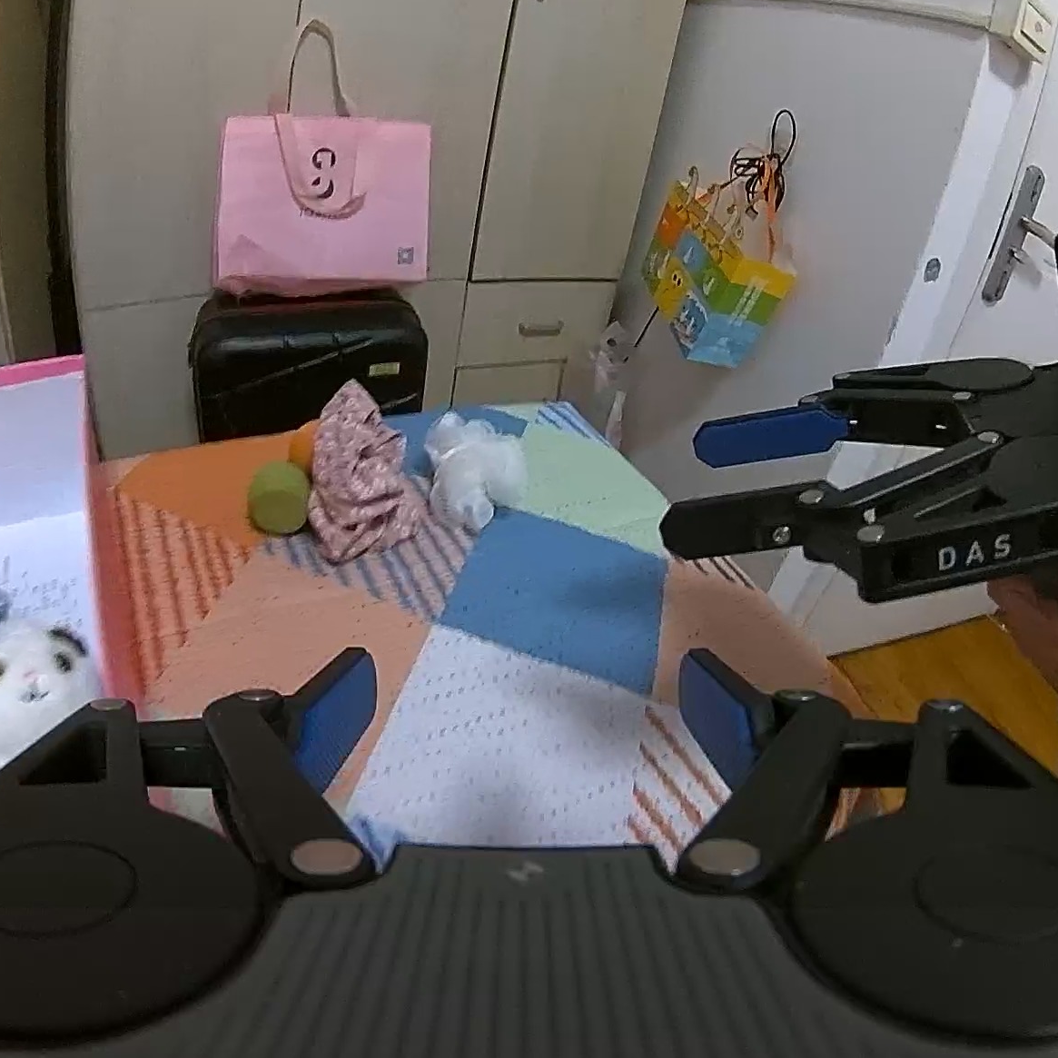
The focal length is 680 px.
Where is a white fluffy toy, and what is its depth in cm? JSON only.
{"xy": [473, 469], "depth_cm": 40.9}
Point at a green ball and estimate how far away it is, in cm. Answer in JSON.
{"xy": [280, 501], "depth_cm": 37.3}
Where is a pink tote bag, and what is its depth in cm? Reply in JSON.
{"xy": [323, 206], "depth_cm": 86.8}
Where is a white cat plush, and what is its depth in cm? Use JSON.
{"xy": [14, 678], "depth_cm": 19.6}
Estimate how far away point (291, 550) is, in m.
0.38
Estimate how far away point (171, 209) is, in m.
0.86
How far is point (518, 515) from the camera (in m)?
0.45
